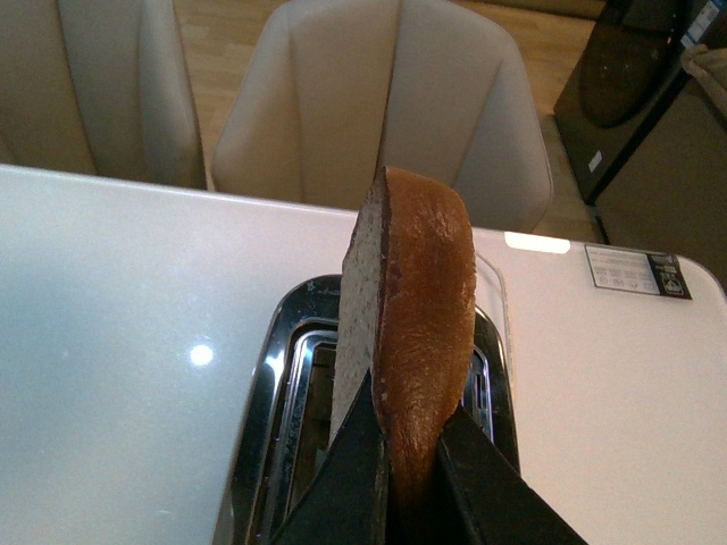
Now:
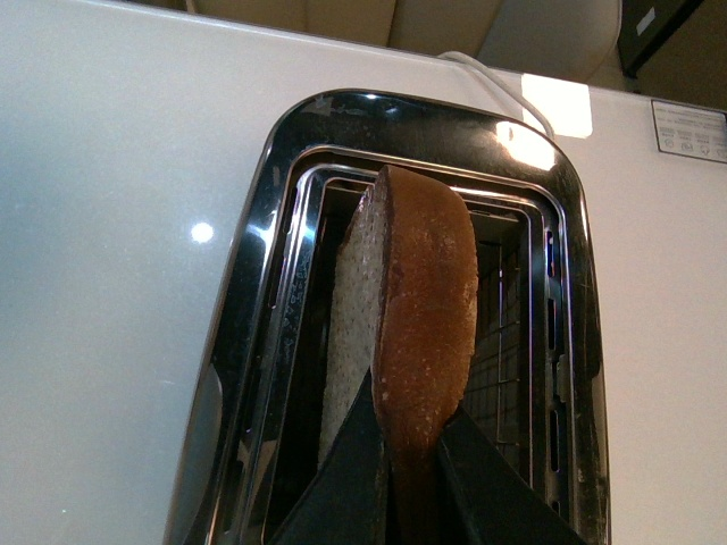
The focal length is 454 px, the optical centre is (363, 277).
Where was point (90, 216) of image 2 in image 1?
[121, 358]
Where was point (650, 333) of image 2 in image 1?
[604, 447]
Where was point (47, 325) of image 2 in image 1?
[78, 455]
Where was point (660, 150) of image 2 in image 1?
[596, 286]
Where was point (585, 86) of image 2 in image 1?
[530, 236]
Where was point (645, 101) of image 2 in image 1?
[580, 246]
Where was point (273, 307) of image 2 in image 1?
[277, 439]
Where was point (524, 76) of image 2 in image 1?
[479, 230]
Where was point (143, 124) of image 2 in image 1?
[169, 280]
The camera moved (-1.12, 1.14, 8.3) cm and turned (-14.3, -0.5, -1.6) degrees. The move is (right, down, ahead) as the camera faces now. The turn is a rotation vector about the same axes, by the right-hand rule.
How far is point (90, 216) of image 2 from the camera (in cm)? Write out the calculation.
Match in image 1: (121, 358)
Lens distortion: small
Corrected for the turn = (121, 358) rotated by (14.3, 0.5, 1.6) degrees = (128, 237)
Shift in x = 128 − 90 = 38 px
Pixels from centre = 128 − 363 = -235 px
Depth = (focal length × move right − pixels from centre × move ahead) / shift = (454 × (-1.12) − (-235) × 8.3) / 38 = (-508.48 − (-1950.5)) / 38 = 1442.02 / 38 = 37.9 cm
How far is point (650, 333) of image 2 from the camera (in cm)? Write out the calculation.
Match in image 1: (604, 447)
Lens distortion: small
Corrected for the turn = (604, 447) rotated by (14.3, 0.5, 1.6) degrees = (591, 333)
Shift in x = 591 − 650 = -59 px
Pixels from centre = 591 − 363 = 228 px
Depth = (focal length × move right − pixels from centre × move ahead) / shift = (454 × (-1.12) − 228 × 8.3) / (-59) = (-508.48 − 1892.4) / (-59) = -2400.88 / (-59) = 40.7 cm
